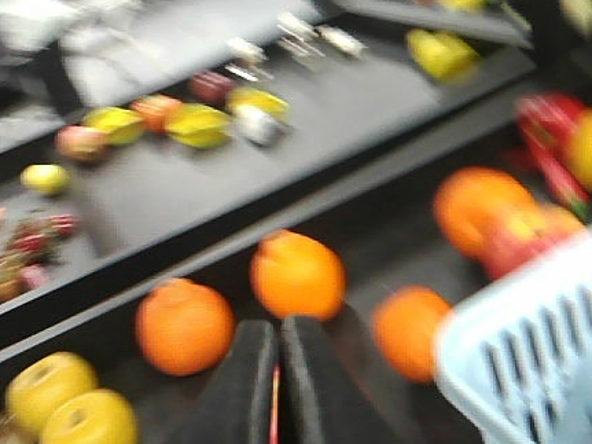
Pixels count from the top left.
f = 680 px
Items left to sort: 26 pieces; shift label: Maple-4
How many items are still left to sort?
26 pieces

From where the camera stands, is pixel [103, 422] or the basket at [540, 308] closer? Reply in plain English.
The basket at [540, 308] is nearer the lens.

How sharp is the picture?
Blurry, especially toward the top

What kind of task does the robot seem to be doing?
Picking or sorting fruit

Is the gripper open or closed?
The gripper's fingers look closed, or very nearly so.

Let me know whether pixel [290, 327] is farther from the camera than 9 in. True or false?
false

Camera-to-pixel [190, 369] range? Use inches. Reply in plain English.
Maybe 28.4 in.

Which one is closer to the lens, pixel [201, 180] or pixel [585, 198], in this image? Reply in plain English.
Pixel [585, 198].

